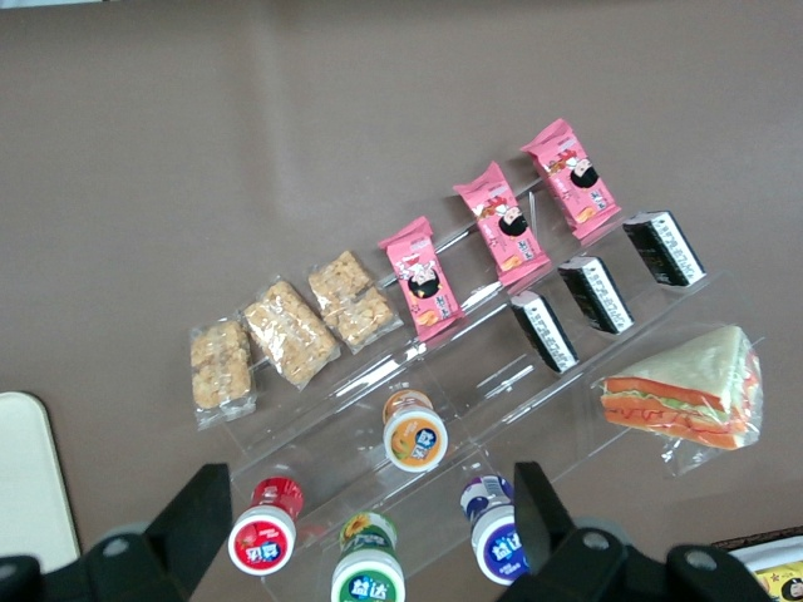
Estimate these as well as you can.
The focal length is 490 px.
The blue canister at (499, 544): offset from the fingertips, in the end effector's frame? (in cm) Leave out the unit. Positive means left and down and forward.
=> -7.9, 15.5, 18.9
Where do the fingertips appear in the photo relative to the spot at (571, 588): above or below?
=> above
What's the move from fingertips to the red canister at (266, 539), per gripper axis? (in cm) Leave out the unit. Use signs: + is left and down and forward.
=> 11.2, 18.3, 23.5
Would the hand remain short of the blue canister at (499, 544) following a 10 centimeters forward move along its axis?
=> yes
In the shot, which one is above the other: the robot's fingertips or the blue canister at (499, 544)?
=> the robot's fingertips
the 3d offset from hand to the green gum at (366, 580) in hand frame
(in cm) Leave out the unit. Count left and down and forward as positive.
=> 2.1, 17.8, 18.0
